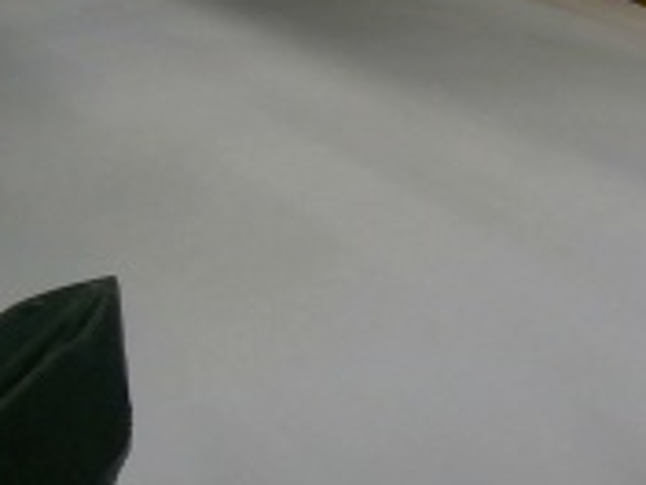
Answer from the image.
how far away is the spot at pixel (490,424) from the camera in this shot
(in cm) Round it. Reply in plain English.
Measured from the camera, the spot at pixel (490,424) is 19 cm away.

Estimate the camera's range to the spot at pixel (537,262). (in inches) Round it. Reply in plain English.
The spot at pixel (537,262) lies at roughly 9 in from the camera.

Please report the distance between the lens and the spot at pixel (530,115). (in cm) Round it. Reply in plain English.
The distance from the camera to the spot at pixel (530,115) is 30 cm.

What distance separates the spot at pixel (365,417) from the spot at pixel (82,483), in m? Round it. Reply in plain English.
Measured in 3D, the distance from the spot at pixel (365,417) to the spot at pixel (82,483) is 0.12 m.

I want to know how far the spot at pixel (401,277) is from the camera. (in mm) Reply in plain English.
The distance from the camera to the spot at pixel (401,277) is 234 mm.

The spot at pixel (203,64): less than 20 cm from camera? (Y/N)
N

